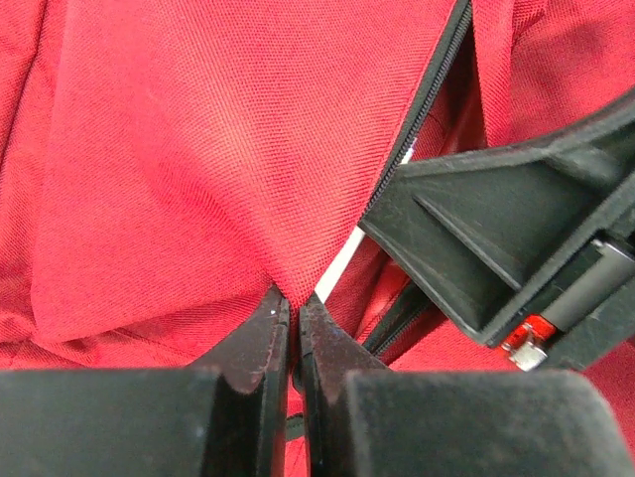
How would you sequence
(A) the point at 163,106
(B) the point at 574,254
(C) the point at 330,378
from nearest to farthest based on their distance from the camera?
(C) the point at 330,378
(B) the point at 574,254
(A) the point at 163,106

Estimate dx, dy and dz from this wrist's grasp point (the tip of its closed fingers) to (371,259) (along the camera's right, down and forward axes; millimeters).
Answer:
(32, -9, 46)

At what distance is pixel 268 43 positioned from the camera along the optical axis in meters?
0.140

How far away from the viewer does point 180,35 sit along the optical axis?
14.0 cm

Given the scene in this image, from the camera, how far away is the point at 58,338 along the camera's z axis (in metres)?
0.194

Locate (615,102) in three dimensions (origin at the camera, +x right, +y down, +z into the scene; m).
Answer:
(0.079, -0.036, 0.115)

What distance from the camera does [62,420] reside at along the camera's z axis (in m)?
0.030

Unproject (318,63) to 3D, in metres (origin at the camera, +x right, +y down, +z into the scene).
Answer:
(0.000, -0.058, 0.142)

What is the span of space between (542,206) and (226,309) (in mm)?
125

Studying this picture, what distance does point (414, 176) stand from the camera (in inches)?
5.93

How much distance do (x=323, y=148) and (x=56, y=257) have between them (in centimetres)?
13.8

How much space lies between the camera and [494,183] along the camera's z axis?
137 millimetres

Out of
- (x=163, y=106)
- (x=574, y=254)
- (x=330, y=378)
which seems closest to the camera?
(x=330, y=378)

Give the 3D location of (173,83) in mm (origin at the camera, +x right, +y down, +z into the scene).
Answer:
(-48, -52, 141)

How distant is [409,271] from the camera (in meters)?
0.156

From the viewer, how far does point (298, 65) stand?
0.462 ft

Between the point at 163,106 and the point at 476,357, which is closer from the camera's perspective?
the point at 163,106

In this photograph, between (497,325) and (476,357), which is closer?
(497,325)

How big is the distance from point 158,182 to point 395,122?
0.091 m

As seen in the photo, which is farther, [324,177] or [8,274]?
[8,274]

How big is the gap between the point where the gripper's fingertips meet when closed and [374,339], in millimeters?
58

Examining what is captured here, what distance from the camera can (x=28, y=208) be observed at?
0.680 feet

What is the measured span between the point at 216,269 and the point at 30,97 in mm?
137

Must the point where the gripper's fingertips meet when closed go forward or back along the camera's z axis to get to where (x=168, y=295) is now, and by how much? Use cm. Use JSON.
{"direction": "forward", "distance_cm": 2.1}

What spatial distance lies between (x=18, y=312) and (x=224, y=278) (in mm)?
127

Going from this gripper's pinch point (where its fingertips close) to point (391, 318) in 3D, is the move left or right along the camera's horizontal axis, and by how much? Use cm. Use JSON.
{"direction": "right", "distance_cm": 4.1}

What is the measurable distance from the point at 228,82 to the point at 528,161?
9.4 cm
